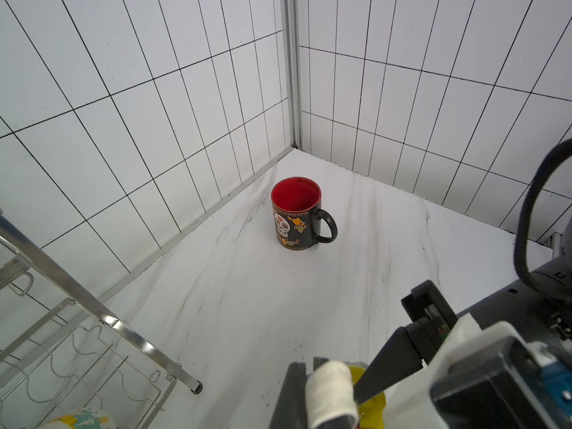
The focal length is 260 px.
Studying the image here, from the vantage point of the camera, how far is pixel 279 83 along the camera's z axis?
75.7 centimetres

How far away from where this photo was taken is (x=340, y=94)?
698 millimetres

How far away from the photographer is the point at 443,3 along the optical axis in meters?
0.473

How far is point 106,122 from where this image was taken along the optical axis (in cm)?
45.1

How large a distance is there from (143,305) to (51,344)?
0.144 meters

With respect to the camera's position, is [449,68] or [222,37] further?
[222,37]

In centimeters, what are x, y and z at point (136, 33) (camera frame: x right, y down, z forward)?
(-23.6, -26.9, 44.4)

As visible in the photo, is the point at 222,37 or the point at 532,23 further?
the point at 222,37

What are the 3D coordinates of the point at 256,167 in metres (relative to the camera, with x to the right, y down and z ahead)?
(-0.082, -0.130, 0.793)

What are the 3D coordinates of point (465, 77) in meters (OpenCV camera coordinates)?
(0.354, -0.252, 0.511)

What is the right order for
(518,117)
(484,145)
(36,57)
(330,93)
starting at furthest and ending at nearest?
(330,93) → (484,145) → (518,117) → (36,57)

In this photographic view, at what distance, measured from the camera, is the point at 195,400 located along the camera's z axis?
15.40 inches

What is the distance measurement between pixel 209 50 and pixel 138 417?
0.607m

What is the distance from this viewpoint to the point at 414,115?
0.611m

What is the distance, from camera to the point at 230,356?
42.9 centimetres

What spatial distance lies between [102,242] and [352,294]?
0.474 meters

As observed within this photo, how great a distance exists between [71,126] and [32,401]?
38.4cm

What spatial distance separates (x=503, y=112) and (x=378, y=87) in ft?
0.841

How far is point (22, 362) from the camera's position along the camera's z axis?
437mm

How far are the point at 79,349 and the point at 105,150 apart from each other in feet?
1.021

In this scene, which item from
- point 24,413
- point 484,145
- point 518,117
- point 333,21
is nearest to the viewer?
point 24,413

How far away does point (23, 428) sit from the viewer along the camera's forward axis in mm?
381

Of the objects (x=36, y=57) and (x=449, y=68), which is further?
(x=449, y=68)
